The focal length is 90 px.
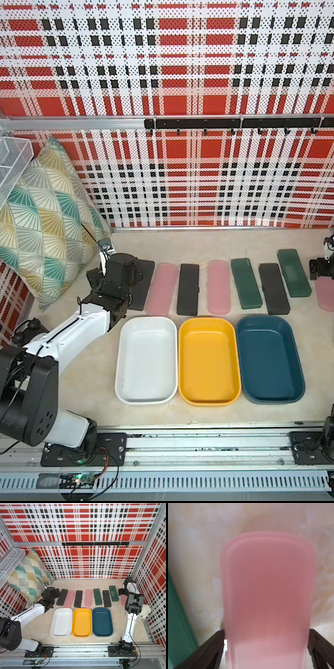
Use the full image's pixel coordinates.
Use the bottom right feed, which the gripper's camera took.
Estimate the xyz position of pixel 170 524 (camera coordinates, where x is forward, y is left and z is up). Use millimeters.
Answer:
(84, 64, 46)

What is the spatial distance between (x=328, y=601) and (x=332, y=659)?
0.049m

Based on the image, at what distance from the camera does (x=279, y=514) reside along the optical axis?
76 mm

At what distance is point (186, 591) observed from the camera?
0.095m

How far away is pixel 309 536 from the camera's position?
77 millimetres

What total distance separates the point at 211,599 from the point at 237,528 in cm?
6.4

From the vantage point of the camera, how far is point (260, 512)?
77mm

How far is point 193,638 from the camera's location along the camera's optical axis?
10.0cm

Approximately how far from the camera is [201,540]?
8.5 cm

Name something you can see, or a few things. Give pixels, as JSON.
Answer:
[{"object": "pink pencil case", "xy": [267, 583]}]

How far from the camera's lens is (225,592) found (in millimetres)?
89

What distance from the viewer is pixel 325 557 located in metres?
0.079

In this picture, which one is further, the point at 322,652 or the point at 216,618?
the point at 216,618

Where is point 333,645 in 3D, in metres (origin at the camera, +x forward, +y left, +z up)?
(0.096, -0.096, -0.065)

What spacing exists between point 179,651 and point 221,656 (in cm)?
3.6

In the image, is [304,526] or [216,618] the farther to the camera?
[216,618]

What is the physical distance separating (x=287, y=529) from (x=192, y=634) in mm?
128
